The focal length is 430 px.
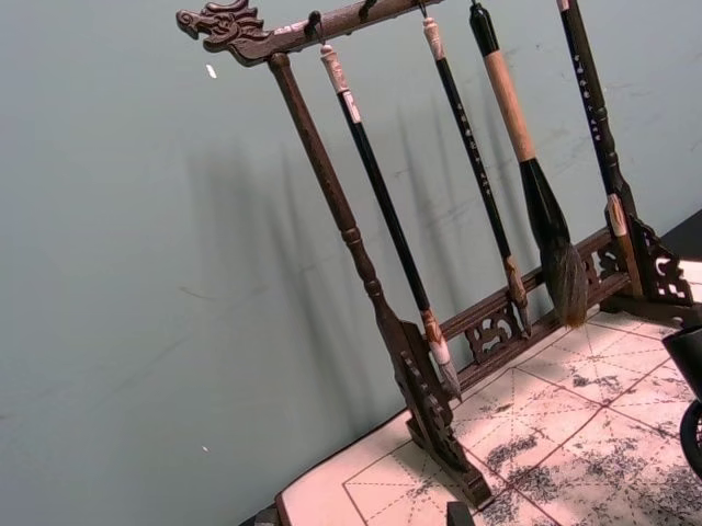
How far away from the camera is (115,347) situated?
335mm

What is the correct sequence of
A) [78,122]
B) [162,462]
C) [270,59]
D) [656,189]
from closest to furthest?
[270,59]
[78,122]
[162,462]
[656,189]

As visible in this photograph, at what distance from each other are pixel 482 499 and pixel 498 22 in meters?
0.399

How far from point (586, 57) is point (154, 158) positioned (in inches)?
12.60

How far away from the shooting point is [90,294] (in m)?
0.325

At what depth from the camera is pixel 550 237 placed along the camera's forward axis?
0.996 feet

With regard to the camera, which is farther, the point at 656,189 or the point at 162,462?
the point at 656,189

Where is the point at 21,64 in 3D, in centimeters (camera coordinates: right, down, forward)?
(-22.8, -13.3, 29.5)

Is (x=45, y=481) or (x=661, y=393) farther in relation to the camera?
(x=45, y=481)

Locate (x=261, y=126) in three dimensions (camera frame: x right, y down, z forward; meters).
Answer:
(-0.074, -0.105, 0.350)

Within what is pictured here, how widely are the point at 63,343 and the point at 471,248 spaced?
356mm

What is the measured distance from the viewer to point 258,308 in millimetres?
367

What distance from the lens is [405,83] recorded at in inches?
15.07

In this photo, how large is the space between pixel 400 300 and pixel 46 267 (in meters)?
0.286

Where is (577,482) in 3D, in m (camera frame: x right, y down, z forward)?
(0.126, 0.127, 0.241)

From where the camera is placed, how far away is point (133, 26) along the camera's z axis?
31.5 centimetres

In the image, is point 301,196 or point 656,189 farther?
point 656,189

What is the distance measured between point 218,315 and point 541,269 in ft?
0.841

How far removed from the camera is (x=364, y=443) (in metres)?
0.333

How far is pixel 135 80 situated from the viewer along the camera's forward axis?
319mm

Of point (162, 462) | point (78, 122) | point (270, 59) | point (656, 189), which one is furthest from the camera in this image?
point (656, 189)

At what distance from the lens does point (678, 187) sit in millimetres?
499

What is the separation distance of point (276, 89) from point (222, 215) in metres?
0.111
